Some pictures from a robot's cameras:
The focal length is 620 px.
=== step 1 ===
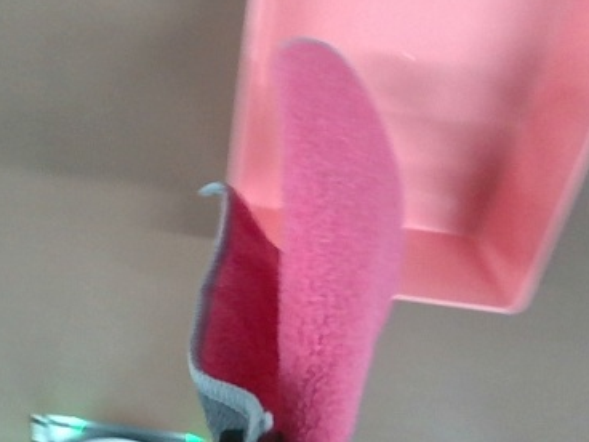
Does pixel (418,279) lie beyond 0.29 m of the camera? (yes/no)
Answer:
yes
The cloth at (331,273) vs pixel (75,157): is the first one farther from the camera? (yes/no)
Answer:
no
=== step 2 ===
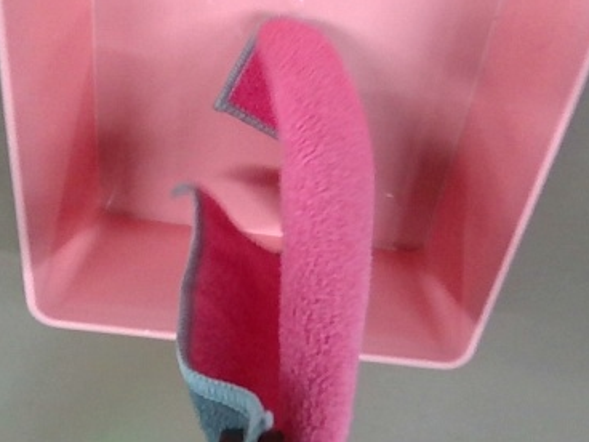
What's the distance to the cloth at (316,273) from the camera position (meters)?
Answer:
0.169 m
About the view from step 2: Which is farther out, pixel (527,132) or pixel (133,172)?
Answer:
pixel (133,172)
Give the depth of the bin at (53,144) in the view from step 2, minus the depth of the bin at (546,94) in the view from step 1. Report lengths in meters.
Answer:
-0.171 m
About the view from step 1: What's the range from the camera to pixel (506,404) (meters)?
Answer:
0.677 m
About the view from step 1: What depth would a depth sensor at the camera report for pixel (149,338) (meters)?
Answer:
0.633 m
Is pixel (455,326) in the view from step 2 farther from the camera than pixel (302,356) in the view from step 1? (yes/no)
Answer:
yes
